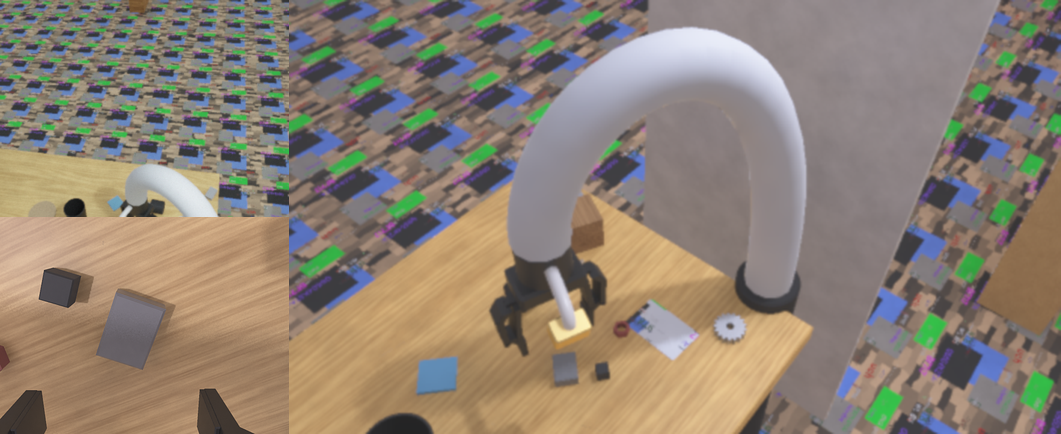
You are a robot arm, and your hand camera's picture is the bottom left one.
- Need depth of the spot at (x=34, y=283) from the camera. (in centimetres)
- I'd say 15.2 centimetres.
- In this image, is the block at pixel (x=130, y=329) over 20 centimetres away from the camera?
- no
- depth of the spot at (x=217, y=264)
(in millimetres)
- About 149 millimetres from the camera.
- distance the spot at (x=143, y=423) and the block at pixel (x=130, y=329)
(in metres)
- Just about 0.076 metres.
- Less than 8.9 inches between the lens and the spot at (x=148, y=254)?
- yes
